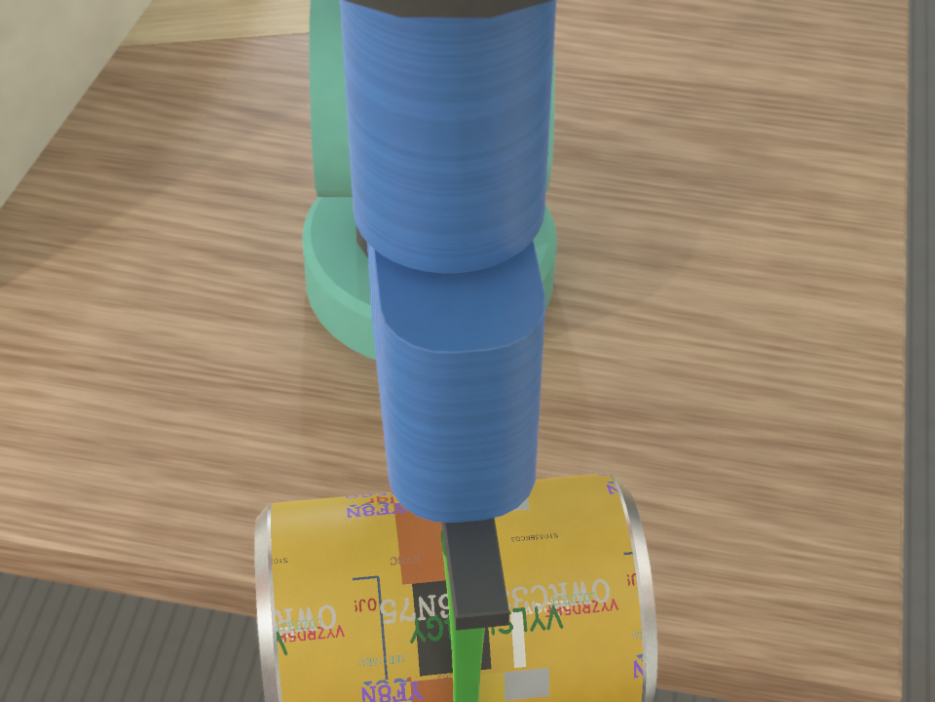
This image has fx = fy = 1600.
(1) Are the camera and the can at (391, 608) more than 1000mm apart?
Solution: no
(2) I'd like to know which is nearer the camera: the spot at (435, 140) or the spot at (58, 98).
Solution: the spot at (435, 140)
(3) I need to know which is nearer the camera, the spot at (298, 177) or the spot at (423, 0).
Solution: the spot at (423, 0)
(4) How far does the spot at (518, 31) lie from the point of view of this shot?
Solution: ~303mm
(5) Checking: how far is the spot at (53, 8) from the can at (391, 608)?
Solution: ~481mm
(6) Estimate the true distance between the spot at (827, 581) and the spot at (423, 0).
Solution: ~449mm
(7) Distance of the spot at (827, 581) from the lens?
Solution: ~667mm
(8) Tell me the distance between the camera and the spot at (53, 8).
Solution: ~809mm
